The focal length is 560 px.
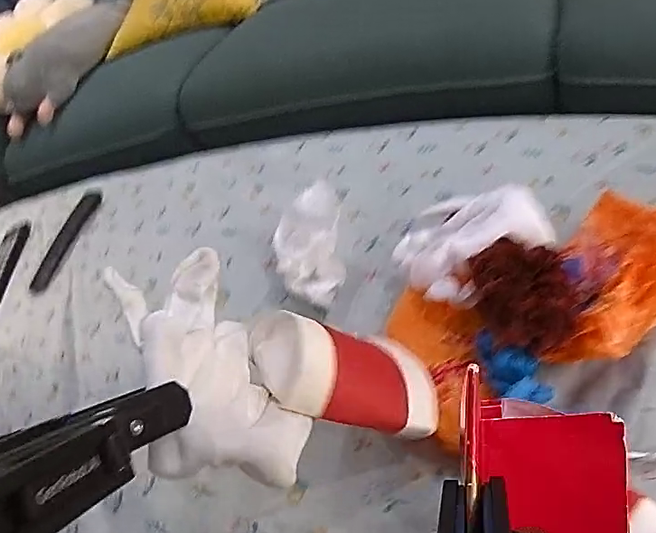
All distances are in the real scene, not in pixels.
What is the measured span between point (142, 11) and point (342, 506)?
1345mm

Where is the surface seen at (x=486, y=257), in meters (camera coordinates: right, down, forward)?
(0.091, -0.006, 0.318)

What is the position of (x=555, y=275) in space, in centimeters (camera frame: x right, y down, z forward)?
(13.2, 0.3, 31.0)

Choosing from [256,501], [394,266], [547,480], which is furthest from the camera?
[394,266]

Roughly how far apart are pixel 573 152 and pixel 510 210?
13.4 cm

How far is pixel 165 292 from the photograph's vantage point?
0.50 metres

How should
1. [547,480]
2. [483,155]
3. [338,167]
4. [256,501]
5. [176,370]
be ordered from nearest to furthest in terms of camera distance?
[547,480]
[176,370]
[256,501]
[483,155]
[338,167]

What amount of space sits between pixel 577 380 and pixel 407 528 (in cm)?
12.8

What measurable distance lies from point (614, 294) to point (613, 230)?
0.204ft

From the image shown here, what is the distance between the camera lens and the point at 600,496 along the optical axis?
5.07 inches

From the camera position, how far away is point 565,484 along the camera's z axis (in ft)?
0.44

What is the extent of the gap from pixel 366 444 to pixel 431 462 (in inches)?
1.70

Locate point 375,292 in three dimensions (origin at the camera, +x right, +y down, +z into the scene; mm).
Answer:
(34, 19, 404)

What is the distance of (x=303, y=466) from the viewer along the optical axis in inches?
12.84

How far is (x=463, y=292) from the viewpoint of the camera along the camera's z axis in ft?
1.07

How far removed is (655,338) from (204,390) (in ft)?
0.85

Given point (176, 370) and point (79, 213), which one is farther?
point (79, 213)

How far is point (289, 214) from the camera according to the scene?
441 mm

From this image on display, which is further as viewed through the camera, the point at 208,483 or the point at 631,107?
the point at 631,107

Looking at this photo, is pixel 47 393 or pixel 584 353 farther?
pixel 47 393

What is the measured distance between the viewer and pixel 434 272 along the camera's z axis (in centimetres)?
34.6

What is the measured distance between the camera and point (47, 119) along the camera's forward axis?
1.24m

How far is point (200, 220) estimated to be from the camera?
556 millimetres
